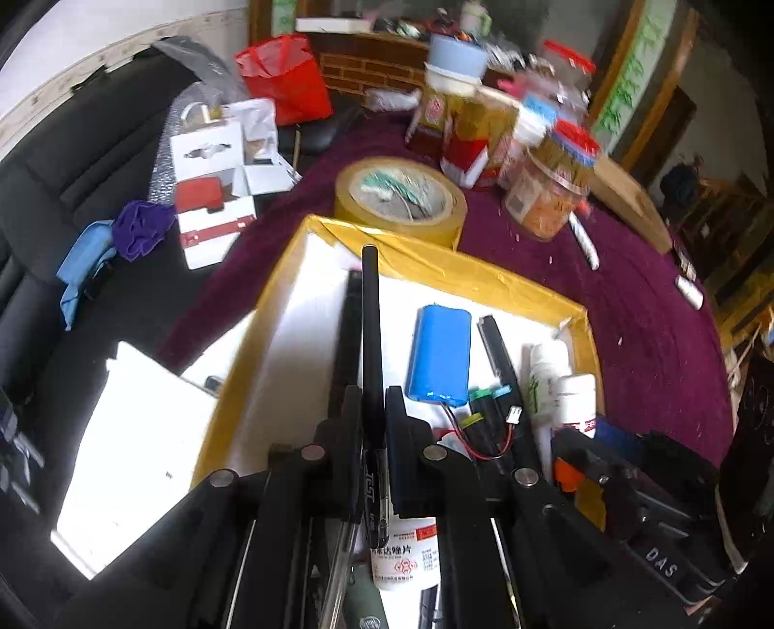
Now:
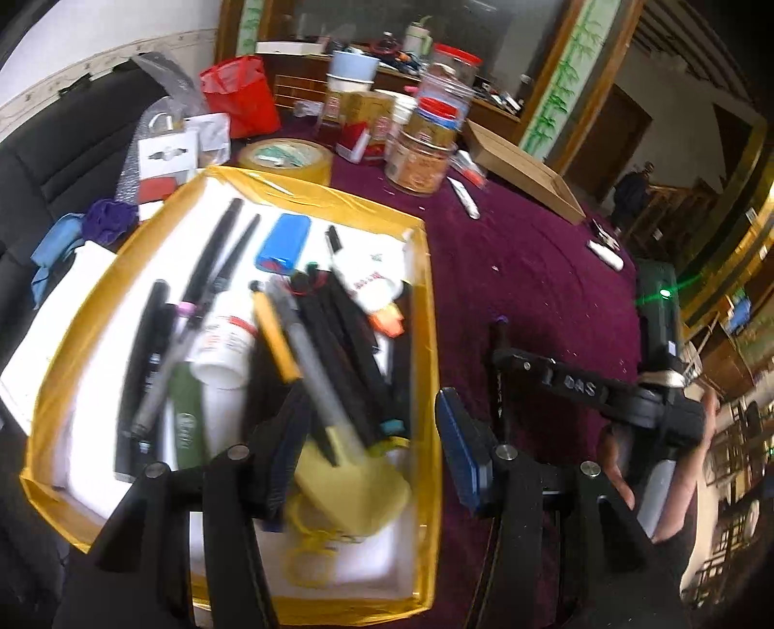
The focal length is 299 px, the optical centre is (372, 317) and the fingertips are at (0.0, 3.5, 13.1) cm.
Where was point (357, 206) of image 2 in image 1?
[519, 290]
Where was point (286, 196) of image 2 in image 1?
[432, 273]
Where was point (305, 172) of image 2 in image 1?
[442, 230]
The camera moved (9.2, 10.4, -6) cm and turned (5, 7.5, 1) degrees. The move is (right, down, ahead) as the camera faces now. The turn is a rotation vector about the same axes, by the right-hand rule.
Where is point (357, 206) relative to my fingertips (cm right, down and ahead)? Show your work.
Match in image 1: (519, 290)
Lens distortion: too large to triangulate
Depth ≈ 27.4 cm
Right of the camera ≈ -1.5 cm
Down from the camera ≈ -10.7 cm
Offset = (right, down, depth) - fingertips = (-1.5, -10.7, 27.4) - (0.0, 3.5, 13.1) = (-1.5, -14.2, 14.3) cm
Between the fingers? no
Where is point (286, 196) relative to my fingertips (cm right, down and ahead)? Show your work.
Match in image 1: (432, 273)
Lens distortion: too large to triangulate
Depth ≈ 26.7 cm
Right of the camera ≈ -8.5 cm
Down from the camera ≈ -11.9 cm
Offset = (right, down, depth) - fingertips = (-8.5, -11.9, 26.7) - (0.0, 3.5, 13.1) = (-8.5, -15.4, 13.6) cm
Between the fingers? no
